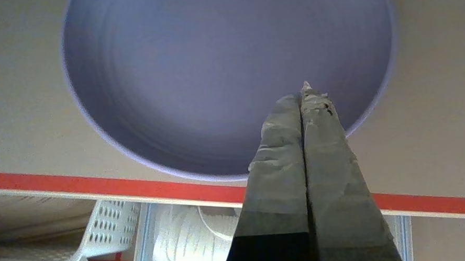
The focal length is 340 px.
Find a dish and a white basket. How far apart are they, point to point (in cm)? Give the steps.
Dish: at (227, 50), depth ≈ 23.0 cm
White basket: at (70, 245), depth ≈ 41.2 cm
Offset in the image plane ≈ 29.5 cm
Depth offset = 41.2 − 23.0 = 18.2 cm
Distance = √(offset in the image plane² + depth offset²) = √(29.5² + 18.2²) = 34.7 cm
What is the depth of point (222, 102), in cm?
21.5
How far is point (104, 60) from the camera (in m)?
0.21
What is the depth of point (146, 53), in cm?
22.3
